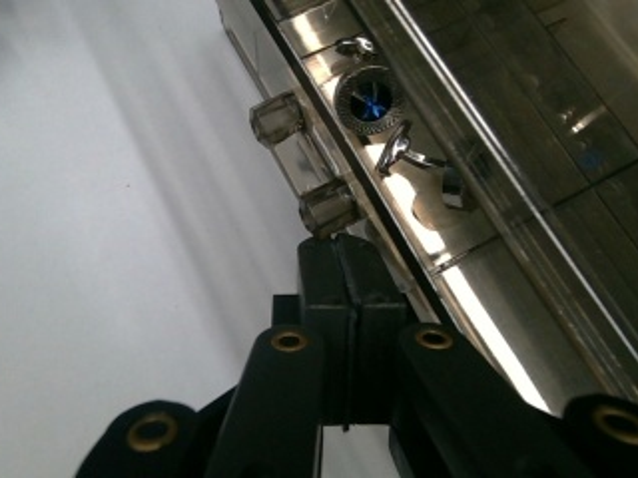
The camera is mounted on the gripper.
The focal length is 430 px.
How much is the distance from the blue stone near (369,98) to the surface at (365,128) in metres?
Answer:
0.009 m
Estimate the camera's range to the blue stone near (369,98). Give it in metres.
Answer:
0.110 m
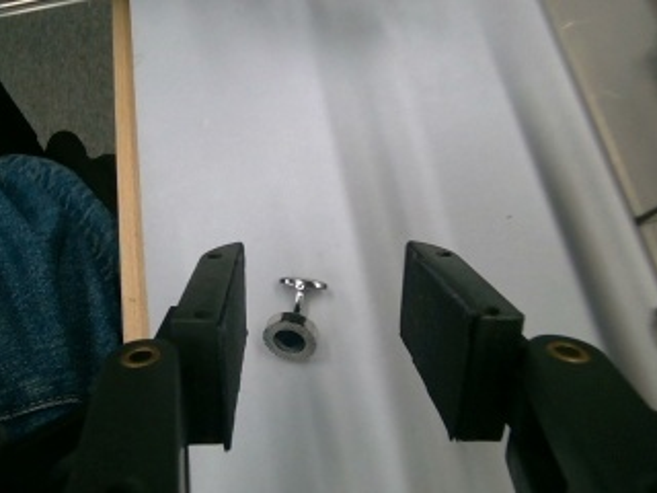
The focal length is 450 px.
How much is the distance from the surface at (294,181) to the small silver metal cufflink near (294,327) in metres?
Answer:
0.060 m
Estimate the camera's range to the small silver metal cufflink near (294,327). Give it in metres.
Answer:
0.145 m
